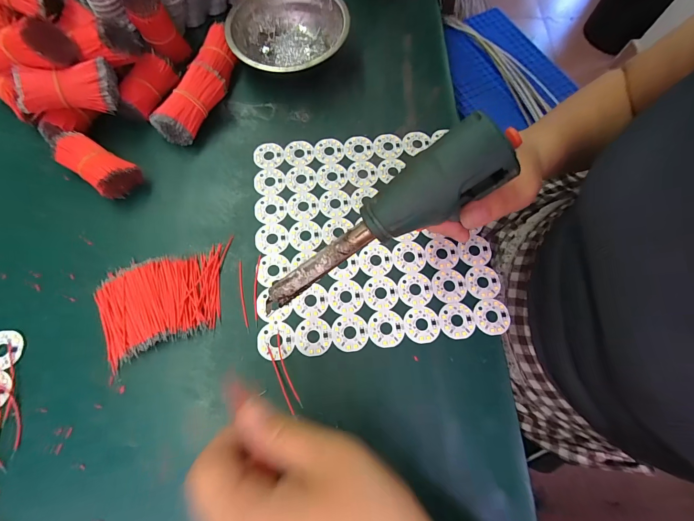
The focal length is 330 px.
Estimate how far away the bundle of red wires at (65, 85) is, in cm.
29.2
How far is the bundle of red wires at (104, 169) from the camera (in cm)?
29.8
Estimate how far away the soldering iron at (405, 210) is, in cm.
20.5
